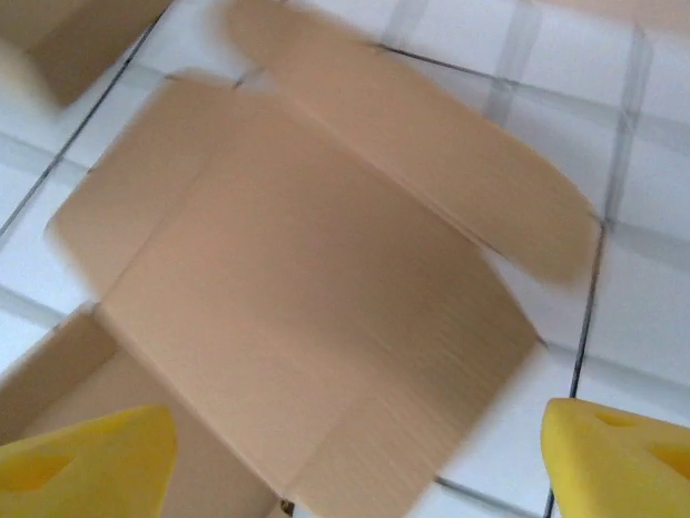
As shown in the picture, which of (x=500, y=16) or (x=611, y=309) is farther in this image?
(x=500, y=16)

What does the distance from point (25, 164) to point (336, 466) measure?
12.76 inches

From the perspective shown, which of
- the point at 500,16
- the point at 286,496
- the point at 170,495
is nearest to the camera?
the point at 286,496

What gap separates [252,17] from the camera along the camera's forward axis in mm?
230

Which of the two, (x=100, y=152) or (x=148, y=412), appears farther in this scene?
(x=100, y=152)

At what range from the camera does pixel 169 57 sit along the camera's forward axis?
1.223 ft

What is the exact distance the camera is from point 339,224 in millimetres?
217

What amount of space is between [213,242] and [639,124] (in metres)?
0.339

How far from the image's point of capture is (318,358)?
0.685 ft

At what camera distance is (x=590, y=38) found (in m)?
0.379

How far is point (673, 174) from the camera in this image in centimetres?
33.0

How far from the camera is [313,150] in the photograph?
0.226 metres

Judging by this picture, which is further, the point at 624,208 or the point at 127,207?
the point at 624,208

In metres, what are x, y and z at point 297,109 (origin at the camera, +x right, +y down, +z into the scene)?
(-0.025, -0.078, 0.229)

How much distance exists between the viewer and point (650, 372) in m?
0.277

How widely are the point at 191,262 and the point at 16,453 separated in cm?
16.2

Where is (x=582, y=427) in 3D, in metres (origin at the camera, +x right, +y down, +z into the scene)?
(0.042, 0.030, 0.077)

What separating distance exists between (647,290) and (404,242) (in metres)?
0.200

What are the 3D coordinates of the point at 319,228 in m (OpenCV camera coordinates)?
(-0.012, -0.015, 0.219)

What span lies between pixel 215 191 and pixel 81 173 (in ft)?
0.557

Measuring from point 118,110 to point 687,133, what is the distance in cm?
45.2

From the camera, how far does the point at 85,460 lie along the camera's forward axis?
0.222 feet

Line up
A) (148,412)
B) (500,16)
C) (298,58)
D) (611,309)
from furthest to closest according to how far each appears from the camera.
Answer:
(500,16) → (611,309) → (298,58) → (148,412)
